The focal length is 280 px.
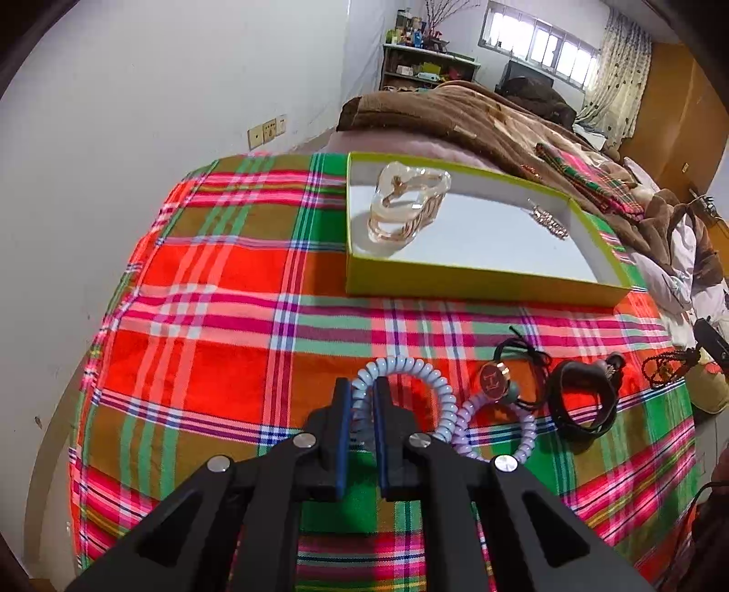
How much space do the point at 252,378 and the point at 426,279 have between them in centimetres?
11.4

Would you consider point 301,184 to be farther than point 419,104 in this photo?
No

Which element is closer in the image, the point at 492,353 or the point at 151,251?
the point at 492,353

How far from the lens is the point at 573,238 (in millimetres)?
255

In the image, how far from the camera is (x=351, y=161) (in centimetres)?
23.9

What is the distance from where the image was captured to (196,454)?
0.357ft

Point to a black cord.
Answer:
[495,380]

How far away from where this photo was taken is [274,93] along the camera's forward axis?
2.785ft

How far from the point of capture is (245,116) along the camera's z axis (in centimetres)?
79.4

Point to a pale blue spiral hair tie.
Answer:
(410, 369)

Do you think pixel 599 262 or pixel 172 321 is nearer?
pixel 172 321

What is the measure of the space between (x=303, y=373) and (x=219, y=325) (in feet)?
0.19

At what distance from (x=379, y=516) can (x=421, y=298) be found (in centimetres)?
13.1

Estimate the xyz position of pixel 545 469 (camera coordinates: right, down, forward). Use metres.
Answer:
(0.109, 0.091, 0.119)

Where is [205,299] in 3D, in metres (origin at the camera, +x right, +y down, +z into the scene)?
(-0.099, -0.009, 0.159)

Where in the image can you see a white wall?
(137, 114)

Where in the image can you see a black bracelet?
[583, 401]

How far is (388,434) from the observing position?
82mm

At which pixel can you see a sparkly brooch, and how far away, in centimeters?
[549,221], 25.7 centimeters

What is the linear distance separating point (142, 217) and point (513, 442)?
93.5 centimetres

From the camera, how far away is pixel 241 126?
802mm

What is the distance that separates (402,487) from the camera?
64mm

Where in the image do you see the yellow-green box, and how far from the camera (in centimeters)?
(479, 285), 16.9 centimeters
